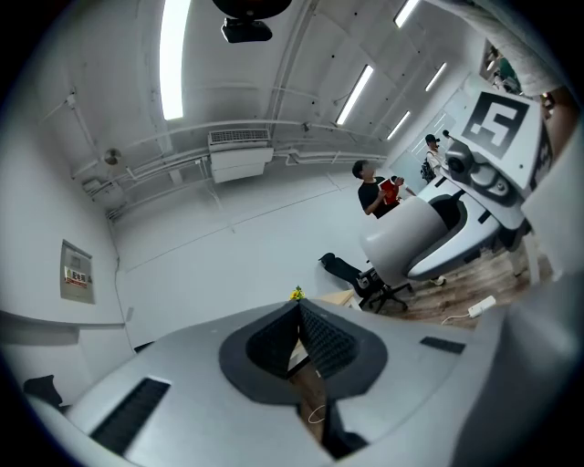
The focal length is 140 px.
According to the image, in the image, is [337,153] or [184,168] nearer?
[184,168]

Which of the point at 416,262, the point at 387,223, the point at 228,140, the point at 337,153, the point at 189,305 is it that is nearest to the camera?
the point at 416,262

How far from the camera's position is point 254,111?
164.5cm

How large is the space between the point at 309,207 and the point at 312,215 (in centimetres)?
17.0

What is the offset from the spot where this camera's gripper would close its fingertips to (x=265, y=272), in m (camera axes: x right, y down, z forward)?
(-0.344, 0.435, 1.540)

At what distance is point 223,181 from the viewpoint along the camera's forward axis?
6.020ft

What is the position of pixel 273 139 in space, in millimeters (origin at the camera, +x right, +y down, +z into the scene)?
(-338, -1599, 2071)

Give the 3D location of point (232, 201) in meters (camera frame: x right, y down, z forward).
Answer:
(-0.918, -0.479, 1.950)

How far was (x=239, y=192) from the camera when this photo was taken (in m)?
2.061

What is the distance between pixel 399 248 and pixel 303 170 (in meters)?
3.049

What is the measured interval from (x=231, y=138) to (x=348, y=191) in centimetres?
258.1

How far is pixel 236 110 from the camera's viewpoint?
4.940ft

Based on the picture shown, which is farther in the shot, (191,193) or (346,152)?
(346,152)

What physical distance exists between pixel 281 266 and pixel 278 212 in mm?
856

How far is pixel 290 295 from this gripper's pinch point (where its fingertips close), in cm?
166.4

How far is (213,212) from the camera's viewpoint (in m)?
1.774

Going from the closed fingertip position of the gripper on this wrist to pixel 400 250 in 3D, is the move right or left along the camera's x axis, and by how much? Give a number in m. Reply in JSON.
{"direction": "right", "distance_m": 0.105}

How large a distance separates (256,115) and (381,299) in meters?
3.137

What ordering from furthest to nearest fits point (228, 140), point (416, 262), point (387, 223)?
point (228, 140) > point (387, 223) > point (416, 262)

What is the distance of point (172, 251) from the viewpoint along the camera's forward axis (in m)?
1.371

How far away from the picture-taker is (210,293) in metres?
1.332

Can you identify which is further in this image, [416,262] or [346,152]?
[346,152]

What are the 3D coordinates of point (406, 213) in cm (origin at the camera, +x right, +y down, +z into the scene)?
(13.2, -2.2, 13.4)

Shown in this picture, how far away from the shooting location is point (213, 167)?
61.42 inches

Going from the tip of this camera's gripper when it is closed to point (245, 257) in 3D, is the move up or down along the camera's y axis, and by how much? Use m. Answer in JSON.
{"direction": "down", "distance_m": 0.257}

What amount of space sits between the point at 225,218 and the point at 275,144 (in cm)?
142.7

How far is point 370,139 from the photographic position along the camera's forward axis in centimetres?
378.2
